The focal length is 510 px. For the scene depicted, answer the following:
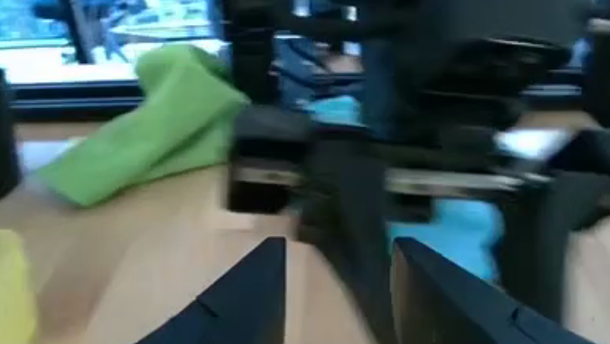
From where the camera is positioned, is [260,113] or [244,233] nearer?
[260,113]

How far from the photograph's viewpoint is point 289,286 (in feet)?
1.141

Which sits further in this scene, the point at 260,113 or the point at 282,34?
the point at 282,34

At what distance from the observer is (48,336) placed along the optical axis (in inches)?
12.48

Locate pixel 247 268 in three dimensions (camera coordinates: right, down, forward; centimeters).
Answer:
(-1.0, 1.6, 8.7)

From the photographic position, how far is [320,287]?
13.57 inches

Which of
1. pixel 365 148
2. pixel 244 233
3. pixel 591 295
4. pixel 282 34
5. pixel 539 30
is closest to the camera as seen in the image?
pixel 539 30

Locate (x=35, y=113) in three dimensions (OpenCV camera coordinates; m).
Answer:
(-0.303, -0.066, 0.568)

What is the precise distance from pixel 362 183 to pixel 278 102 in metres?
0.359

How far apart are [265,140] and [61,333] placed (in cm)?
21.6

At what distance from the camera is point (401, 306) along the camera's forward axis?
0.097 meters

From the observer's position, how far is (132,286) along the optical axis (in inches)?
13.86

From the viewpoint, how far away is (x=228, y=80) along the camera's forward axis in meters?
0.536

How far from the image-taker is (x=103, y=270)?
367mm

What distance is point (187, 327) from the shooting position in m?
0.066

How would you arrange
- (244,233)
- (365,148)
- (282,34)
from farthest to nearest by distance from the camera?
(282,34) > (244,233) > (365,148)

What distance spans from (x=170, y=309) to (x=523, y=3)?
27.1cm

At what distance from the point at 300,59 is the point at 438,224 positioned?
286 mm

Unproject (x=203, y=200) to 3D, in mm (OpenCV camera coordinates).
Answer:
(-86, 24, 435)

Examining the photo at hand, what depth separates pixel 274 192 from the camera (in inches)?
8.87

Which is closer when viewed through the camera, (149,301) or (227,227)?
(149,301)

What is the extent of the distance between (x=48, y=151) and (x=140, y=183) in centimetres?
13.0

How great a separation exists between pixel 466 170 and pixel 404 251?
0.133 meters
